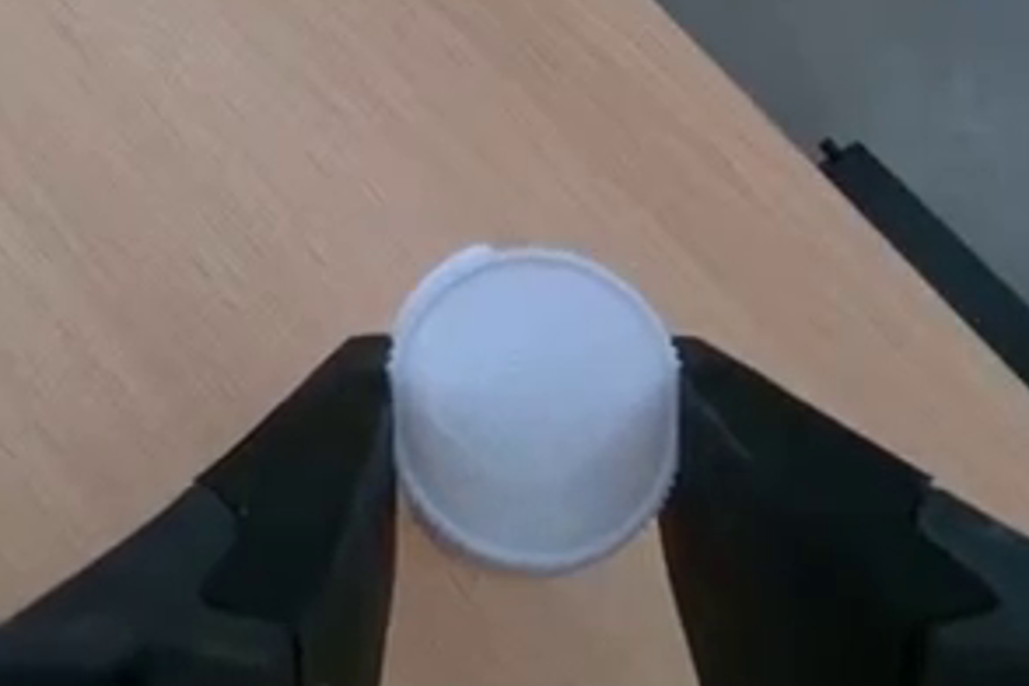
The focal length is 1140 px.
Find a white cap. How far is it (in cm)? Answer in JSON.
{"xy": [537, 365], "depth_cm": 9.3}
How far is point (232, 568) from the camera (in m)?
0.062
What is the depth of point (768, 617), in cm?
7.6
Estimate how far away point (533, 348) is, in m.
0.093
